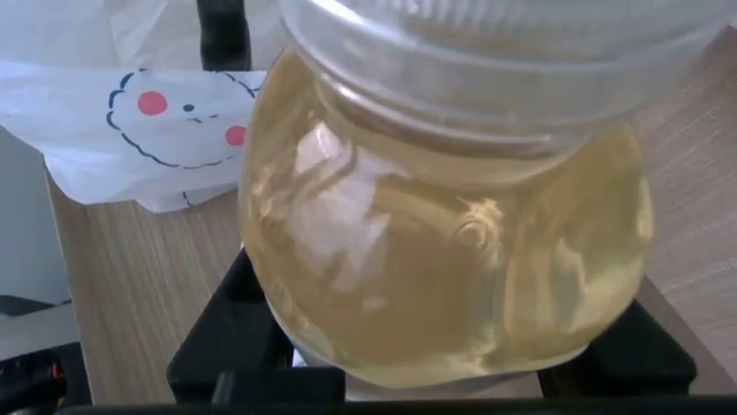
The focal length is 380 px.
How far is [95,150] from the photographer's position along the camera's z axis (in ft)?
0.734

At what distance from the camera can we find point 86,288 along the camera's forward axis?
258 millimetres

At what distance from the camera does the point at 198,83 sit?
21.7cm

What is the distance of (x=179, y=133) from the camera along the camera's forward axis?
0.235 meters

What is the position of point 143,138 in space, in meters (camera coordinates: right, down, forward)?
(-0.137, -0.040, 0.230)

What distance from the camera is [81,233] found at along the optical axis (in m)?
0.262

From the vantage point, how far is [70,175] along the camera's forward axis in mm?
239

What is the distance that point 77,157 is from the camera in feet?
0.738

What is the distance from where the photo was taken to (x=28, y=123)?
196mm

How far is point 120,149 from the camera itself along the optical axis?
0.753 feet

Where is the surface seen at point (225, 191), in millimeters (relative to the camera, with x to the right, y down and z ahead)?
(-113, -10, 301)

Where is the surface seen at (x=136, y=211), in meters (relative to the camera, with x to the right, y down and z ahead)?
(-0.167, 0.005, 0.273)
